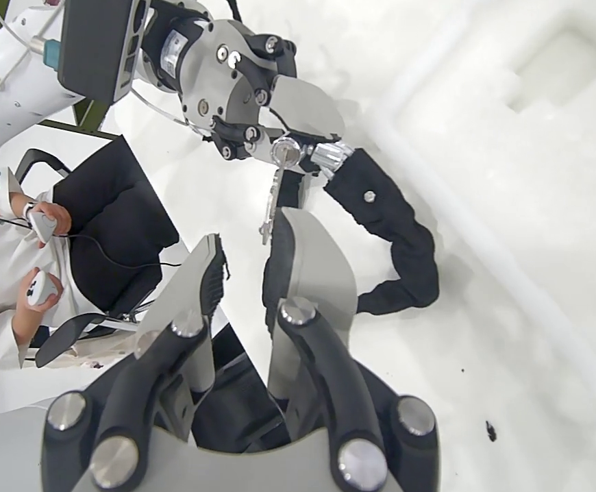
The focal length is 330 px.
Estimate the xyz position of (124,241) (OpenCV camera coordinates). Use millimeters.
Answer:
(-390, -9, 679)

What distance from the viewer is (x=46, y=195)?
2.596 ft

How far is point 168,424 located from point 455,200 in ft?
0.71

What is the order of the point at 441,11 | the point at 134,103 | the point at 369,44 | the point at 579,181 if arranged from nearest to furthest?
the point at 579,181
the point at 441,11
the point at 369,44
the point at 134,103

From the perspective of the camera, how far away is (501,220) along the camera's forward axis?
21.6cm

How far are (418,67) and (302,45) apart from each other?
0.15 m

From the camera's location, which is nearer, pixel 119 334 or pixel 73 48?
pixel 73 48

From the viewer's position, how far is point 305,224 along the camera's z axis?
0.369 feet

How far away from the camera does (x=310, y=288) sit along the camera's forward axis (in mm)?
98

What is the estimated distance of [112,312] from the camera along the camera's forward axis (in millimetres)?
808

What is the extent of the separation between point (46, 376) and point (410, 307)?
10.057 feet

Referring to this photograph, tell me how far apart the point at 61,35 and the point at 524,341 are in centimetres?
34.0

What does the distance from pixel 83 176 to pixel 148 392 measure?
2.759ft

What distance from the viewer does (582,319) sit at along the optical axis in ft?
0.64

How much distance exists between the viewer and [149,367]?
7.1 cm

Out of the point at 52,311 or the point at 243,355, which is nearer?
the point at 52,311

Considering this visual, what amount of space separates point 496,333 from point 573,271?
75 millimetres

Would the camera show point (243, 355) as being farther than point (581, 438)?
Yes

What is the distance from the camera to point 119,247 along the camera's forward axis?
0.68 m

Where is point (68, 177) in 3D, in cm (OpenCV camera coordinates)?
(-58.9, -17.6, 75.0)

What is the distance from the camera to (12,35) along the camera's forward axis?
0.761 ft

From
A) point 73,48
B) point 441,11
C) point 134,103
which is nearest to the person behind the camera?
point 73,48

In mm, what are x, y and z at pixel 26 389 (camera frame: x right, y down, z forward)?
(-2386, 1281, 2518)
